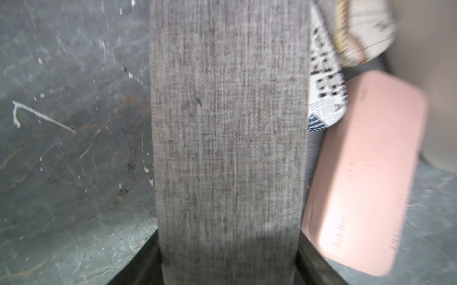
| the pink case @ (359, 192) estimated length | 16.3 cm |
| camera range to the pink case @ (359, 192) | 13.7 cm |
